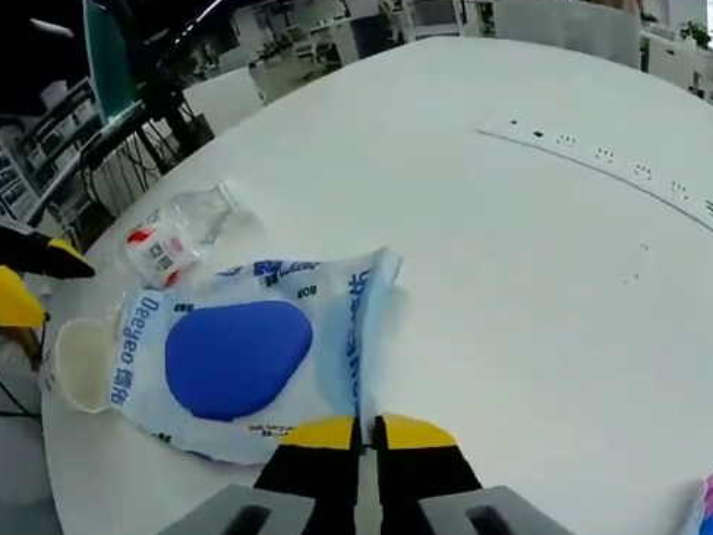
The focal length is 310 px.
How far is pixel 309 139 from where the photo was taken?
35.7cm

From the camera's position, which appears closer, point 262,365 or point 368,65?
point 262,365

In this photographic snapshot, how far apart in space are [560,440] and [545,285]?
0.086 metres

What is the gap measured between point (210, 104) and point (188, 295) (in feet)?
6.257

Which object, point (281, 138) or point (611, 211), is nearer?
point (611, 211)

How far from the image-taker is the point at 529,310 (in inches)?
5.65

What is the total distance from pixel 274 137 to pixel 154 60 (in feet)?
1.218

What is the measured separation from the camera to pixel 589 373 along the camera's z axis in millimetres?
111

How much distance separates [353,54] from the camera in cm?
336.3

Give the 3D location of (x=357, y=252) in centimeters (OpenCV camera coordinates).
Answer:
(0.1, -1.0, 20.4)

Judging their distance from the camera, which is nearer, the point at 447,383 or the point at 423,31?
the point at 447,383

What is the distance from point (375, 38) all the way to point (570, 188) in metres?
3.682

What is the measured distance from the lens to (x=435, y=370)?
0.139 meters

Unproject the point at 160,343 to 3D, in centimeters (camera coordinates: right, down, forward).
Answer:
(-14.3, 5.4, 18.7)

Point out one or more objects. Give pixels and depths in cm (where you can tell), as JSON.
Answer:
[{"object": "cup", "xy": [82, 359]}, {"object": "bottle", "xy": [172, 241], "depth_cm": 21.8}]

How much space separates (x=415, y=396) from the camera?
134mm

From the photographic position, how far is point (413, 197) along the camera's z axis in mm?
227

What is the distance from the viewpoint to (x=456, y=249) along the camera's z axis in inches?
7.24
